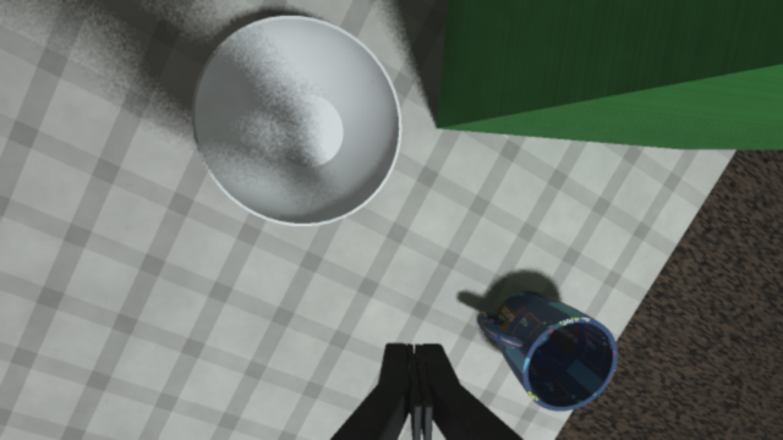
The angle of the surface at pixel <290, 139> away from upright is 90°.
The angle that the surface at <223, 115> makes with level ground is 58°.
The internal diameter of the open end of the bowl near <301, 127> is 132 mm.
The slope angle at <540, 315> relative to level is 86°.
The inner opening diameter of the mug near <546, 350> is 78 mm.
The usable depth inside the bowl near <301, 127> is 57 mm.
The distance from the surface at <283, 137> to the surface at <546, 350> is 327 mm.
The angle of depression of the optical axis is 75°.
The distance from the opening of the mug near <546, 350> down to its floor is 70 mm.
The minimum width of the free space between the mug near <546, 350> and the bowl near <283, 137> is 148 mm.
